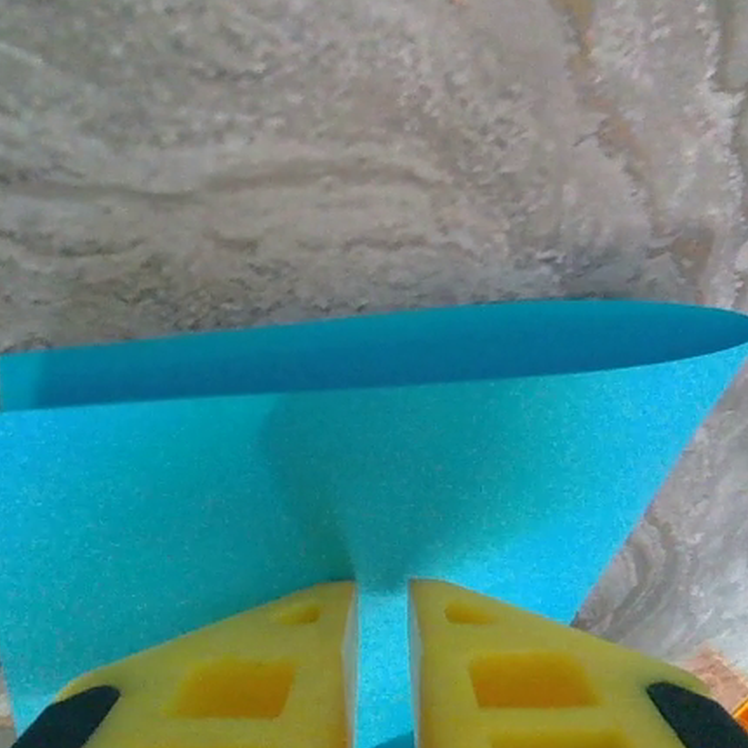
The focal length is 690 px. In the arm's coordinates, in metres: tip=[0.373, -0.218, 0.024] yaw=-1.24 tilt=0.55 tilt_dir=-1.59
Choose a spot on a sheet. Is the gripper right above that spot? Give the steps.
Sheet: pixel (329, 484)
Spot straight below the gripper: (364, 593)
Gap right in the image ≈ -0.005 m
Gap up in the image ≈ 0.024 m
Image right, in the arm's axes = (cos(yaw), sin(yaw)) = (cos(-1.24), sin(-1.24)) = (0.325, -0.946)
Image up, in the arm's axes = (-sin(yaw), cos(yaw)) = (0.946, 0.325)
Move = gap right × image right + gap up × image up = -0.005 × (0.325, -0.946) + 0.024 × (0.946, 0.325) = (0.021, 0.013) m
Goal = tip + move = (0.373, -0.218) + (0.021, 0.013) = (0.394, -0.205) m
Length of the move = √(0.021² + 0.013²) = 0.025 m
Lined up (within 0.02 m)? 0.025 ≥ 0.02, so no
